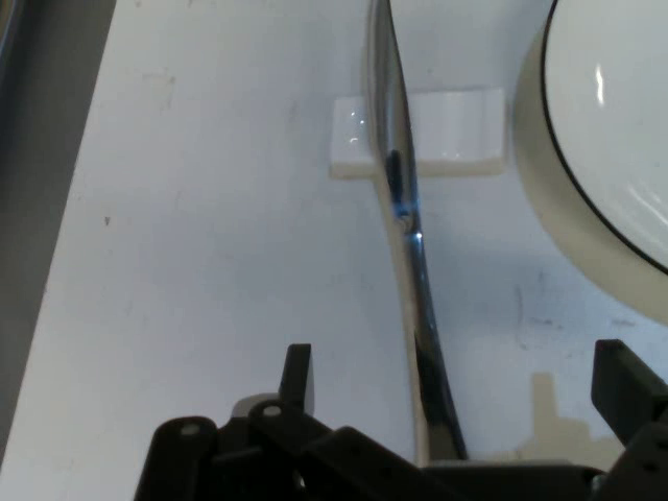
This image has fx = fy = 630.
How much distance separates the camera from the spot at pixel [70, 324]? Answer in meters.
0.311 metres.

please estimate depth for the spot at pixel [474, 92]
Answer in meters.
0.278 metres.

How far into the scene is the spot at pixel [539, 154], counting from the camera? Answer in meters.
0.275 metres.

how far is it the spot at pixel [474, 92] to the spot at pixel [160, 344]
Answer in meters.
0.184 metres.

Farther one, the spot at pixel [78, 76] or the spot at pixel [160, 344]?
The spot at pixel [78, 76].

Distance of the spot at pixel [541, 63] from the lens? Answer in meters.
0.258 metres.

